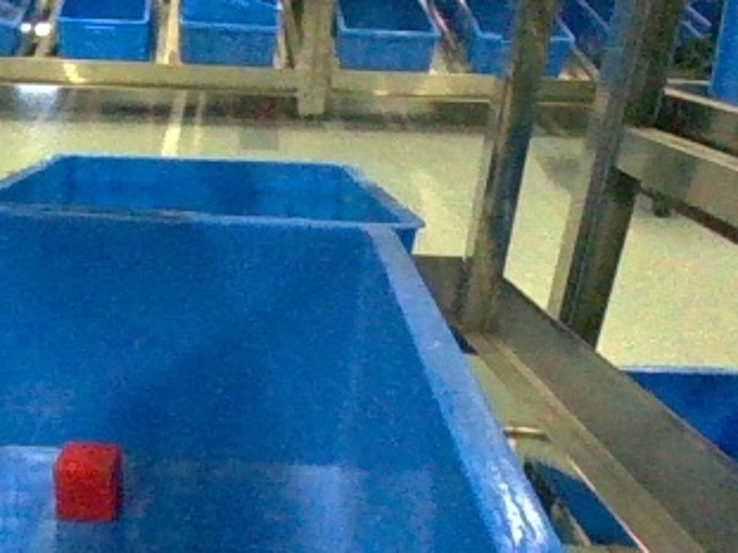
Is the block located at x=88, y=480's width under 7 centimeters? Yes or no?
yes

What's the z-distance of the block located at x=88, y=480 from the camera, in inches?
21.9

